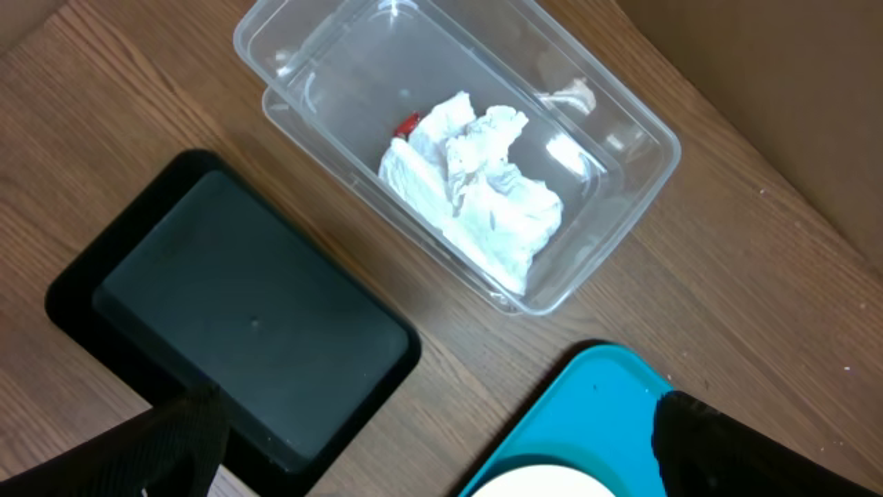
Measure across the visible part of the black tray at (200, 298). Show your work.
Physical size ≈ 28.5 cm
Edge pixels: (114, 221), (355, 432)
Size in pixels = √((355 − 114)² + (432 − 221)²) = 320 px
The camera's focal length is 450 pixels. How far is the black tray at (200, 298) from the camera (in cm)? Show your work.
Distance = focal length × physical size / size in pixels = 450 × 28.5 / 320 = 40.1 cm
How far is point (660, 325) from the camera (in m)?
0.451
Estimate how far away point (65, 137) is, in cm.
40.1
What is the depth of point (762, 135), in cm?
45.8
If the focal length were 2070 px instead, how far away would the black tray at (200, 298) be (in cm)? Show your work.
Distance = focal length × physical size / size in pixels = 2070 × 28.5 / 320 = 184.4 cm
